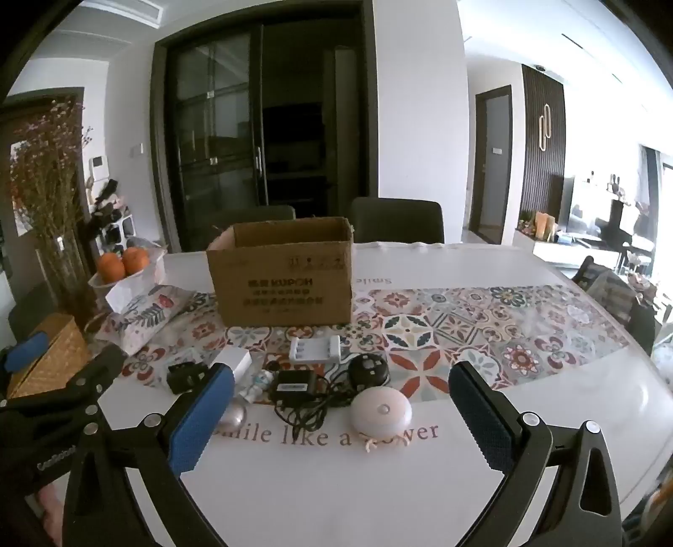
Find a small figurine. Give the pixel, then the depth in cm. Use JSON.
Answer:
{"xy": [256, 385], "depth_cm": 30.3}

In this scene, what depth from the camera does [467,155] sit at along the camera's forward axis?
1.355m

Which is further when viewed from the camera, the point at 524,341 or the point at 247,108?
the point at 247,108

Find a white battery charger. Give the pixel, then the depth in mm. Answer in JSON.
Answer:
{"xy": [314, 350], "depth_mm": 376}

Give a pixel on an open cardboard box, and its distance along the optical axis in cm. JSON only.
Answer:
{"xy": [284, 282], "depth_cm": 38.5}

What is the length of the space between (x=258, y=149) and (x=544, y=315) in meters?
1.689

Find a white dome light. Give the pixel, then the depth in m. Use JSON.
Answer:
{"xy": [380, 408], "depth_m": 0.256}

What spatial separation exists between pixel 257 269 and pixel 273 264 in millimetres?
28

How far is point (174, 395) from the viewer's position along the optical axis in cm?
29.4

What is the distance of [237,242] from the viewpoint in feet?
1.623

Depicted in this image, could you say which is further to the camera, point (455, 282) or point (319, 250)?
point (455, 282)

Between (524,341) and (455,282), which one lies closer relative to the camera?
(524,341)

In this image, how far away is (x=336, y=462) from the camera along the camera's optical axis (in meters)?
0.230

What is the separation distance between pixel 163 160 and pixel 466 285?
6.484ft

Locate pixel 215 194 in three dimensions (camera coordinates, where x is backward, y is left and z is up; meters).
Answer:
(-1.586, 0.878, 0.672)

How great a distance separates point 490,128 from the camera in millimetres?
2714

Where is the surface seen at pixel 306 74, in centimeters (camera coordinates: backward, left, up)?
(-125.7, 22.6, 141.1)

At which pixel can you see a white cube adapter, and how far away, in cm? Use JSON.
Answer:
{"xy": [236, 359], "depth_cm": 33.7}

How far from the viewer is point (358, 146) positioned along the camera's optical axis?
1553 mm

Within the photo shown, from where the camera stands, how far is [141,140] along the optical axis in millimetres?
1220

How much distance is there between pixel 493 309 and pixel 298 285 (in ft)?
1.270

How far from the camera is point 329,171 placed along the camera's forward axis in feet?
5.386
